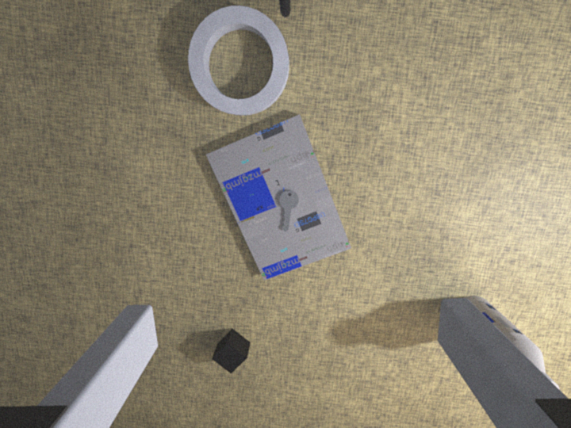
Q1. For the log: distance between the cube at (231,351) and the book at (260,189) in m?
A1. 0.218

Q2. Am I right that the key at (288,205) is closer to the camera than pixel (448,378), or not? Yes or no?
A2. yes

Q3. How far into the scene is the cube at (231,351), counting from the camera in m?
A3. 0.444

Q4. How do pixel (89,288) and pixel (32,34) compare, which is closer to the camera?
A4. pixel (32,34)

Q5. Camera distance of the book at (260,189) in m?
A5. 0.409

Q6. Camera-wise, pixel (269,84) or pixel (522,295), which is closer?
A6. pixel (269,84)

